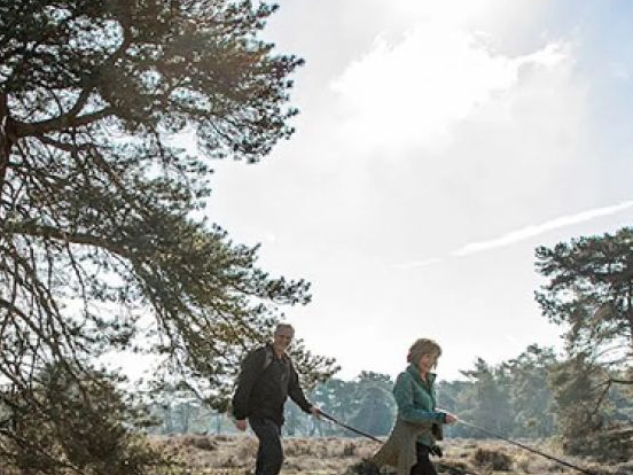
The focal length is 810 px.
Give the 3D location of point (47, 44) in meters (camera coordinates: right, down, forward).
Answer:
(-4.57, -3.27, 13.34)

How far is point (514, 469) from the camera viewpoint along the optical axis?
24.4 metres

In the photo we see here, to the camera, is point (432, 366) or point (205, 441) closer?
point (432, 366)

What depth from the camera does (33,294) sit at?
12.8 m

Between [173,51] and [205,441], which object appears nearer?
[173,51]

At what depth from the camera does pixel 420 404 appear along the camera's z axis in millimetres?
8246

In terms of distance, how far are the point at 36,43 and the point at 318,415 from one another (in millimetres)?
8233

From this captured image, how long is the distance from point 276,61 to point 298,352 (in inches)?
214

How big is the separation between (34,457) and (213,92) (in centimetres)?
707

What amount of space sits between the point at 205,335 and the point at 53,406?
2730 millimetres

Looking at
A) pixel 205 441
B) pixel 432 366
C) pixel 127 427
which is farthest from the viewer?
pixel 205 441

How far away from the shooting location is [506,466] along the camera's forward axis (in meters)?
25.4

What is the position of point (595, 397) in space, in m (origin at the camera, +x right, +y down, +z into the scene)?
(11.04, 6.64, 35.42)

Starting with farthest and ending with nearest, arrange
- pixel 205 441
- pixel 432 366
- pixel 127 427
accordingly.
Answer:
pixel 205 441 > pixel 127 427 > pixel 432 366

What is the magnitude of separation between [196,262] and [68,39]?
4.54 metres

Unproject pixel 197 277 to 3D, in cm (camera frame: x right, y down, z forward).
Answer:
(-188, 61, 1239)

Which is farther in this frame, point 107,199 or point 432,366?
point 107,199

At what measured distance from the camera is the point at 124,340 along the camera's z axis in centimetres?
1329

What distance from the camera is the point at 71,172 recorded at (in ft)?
44.8

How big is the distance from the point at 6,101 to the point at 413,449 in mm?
10092

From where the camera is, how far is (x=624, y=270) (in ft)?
113

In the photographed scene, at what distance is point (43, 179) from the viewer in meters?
13.4

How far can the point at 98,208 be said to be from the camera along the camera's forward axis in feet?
41.8
